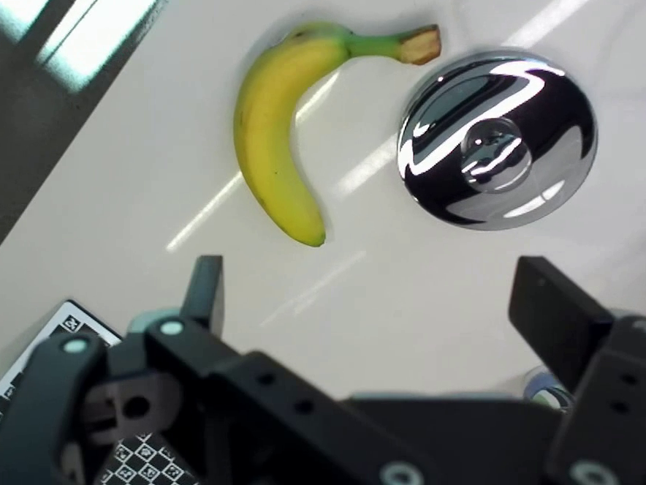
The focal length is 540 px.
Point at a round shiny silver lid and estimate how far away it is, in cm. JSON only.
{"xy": [496, 140], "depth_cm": 37.5}
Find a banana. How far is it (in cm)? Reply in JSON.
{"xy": [321, 44], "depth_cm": 34.7}
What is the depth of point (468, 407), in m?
0.094
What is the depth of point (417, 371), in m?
0.503
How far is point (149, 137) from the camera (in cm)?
44.6
